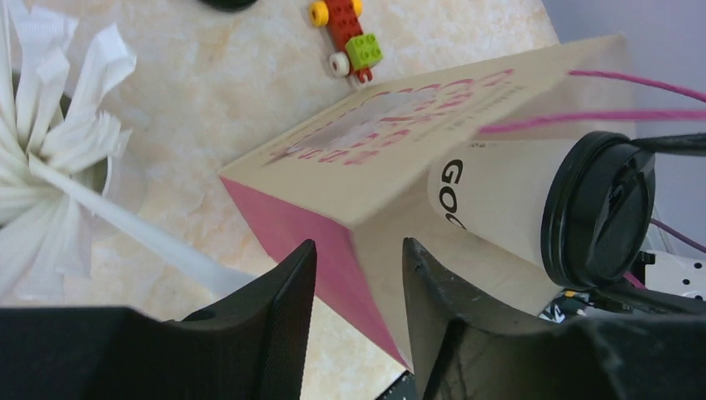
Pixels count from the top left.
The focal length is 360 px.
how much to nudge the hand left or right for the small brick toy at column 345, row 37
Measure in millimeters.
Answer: left: 16 millimeters
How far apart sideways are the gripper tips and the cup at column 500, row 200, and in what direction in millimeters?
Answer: right: 80 millimeters
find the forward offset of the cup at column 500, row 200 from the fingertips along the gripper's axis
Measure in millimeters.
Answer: 50 millimeters
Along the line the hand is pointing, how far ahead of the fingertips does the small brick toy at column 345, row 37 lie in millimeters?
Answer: 338 millimeters
